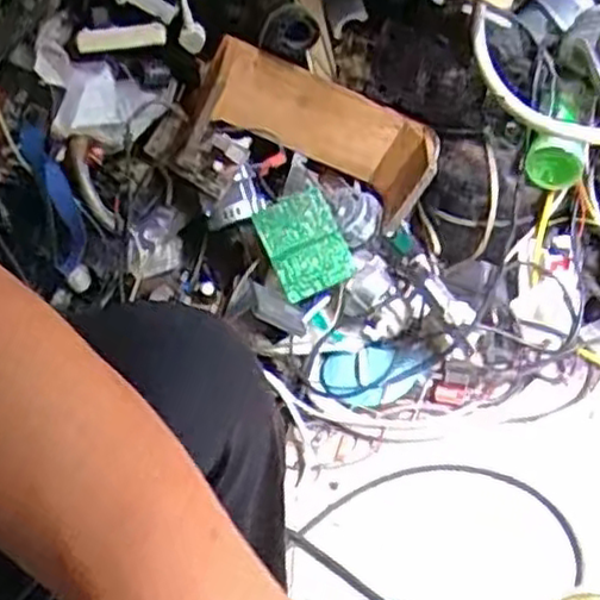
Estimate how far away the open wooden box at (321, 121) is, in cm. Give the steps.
Opposite edges: (193, 98), (417, 200)
Actual size ~ 30.8 cm
Size in the image = sqrt((417 - 193)**2 + (200 - 98)**2) = 246 px
Focal length ~ 850 px
Distance from the camera = focal length * actual size / size in the image = 850 * 30.8 / 246 = 106.4 cm
